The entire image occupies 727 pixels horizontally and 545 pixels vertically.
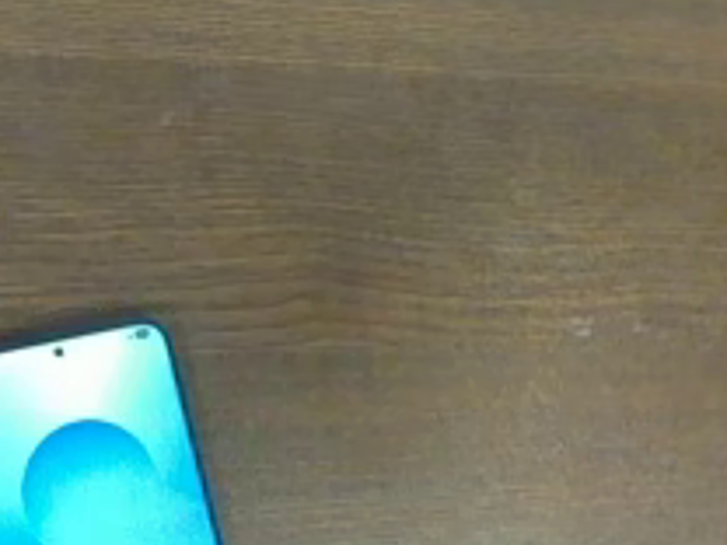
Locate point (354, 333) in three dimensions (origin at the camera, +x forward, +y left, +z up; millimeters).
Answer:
(413, 5, -22)

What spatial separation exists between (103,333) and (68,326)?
0.015 meters

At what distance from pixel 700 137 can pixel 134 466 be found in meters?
0.297

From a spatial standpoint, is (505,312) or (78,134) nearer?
(78,134)

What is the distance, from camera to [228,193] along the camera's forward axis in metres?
0.402

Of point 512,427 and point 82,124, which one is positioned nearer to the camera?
point 82,124

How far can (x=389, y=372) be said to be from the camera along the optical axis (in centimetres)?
41.6

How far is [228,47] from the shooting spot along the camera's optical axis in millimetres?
416

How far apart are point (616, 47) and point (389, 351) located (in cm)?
18.2

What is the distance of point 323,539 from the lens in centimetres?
38.8

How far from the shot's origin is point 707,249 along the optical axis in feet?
1.659

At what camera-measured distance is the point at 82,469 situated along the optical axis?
0.343 metres

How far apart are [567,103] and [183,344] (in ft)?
0.663

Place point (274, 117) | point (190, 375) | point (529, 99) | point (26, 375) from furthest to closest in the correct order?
point (529, 99), point (274, 117), point (190, 375), point (26, 375)

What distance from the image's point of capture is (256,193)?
16.04 inches

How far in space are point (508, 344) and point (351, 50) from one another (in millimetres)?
127

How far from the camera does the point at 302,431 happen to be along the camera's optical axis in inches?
15.48

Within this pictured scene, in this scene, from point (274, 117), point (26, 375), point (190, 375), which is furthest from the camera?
point (274, 117)

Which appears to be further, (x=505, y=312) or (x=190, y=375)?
(x=505, y=312)

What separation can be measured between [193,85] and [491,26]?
0.137 metres

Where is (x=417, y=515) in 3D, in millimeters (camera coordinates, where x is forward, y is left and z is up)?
(408, -17, -86)

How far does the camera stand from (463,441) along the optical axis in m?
0.424

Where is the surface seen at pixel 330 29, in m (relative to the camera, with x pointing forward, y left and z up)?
(0.440, 0.015, 0.092)
